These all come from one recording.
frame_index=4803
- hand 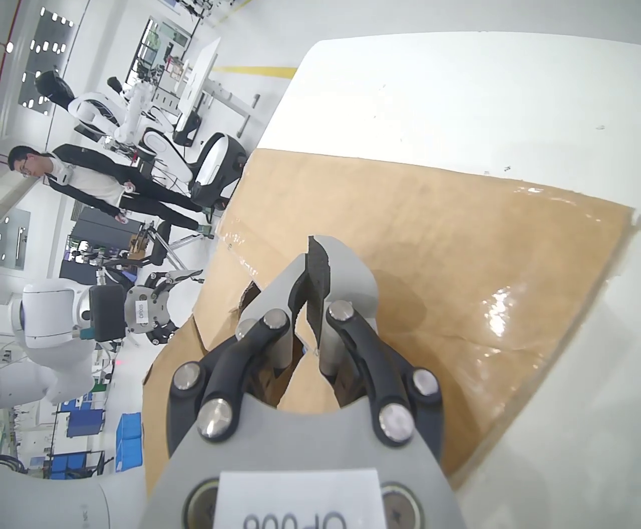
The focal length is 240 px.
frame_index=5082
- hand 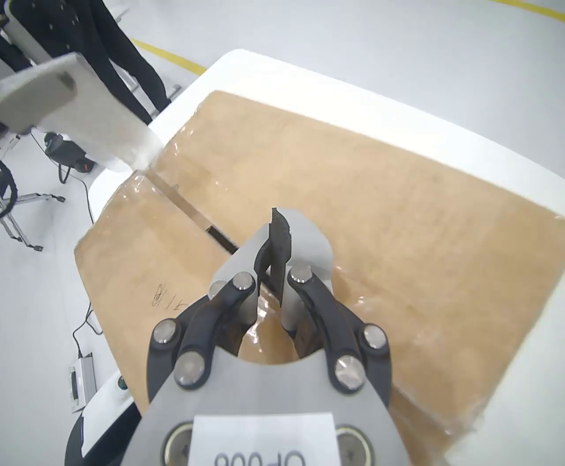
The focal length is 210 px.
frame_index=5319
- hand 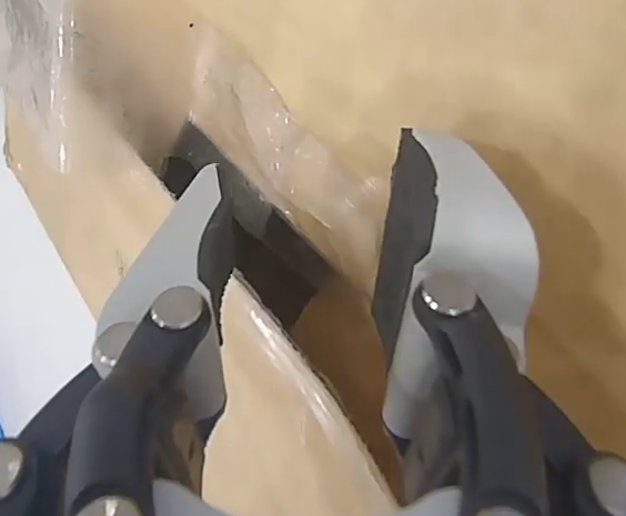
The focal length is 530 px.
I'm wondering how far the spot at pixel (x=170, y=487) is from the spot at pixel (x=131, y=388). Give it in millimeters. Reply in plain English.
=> Measured in 3D, the distance from the spot at pixel (x=131, y=388) to the spot at pixel (x=170, y=487) is 15 mm.
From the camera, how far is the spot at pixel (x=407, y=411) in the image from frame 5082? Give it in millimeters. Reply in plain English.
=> The scene depth at the spot at pixel (x=407, y=411) in the image from frame 5082 is 81 mm.
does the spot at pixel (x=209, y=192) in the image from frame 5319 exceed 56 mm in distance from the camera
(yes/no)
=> yes
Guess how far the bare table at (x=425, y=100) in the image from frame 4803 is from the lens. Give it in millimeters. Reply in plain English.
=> The estimated depth of the bare table at (x=425, y=100) in the image from frame 4803 from the camera is 308 mm.
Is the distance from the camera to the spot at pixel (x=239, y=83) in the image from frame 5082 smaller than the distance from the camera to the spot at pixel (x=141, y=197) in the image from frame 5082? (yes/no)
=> no
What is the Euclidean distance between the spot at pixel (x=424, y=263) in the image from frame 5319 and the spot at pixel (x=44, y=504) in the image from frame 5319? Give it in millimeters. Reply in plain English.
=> A straight line from the spot at pixel (x=424, y=263) in the image from frame 5319 to the spot at pixel (x=44, y=504) in the image from frame 5319 would be 64 mm long.
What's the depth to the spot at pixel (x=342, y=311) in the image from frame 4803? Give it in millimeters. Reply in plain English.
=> The estimated depth of the spot at pixel (x=342, y=311) in the image from frame 4803 from the camera is 84 mm.
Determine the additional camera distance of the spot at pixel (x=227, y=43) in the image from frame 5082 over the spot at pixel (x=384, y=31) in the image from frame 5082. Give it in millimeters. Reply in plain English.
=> The spot at pixel (x=227, y=43) in the image from frame 5082 sits deeper in the scene than the spot at pixel (x=384, y=31) in the image from frame 5082, by 664 mm.
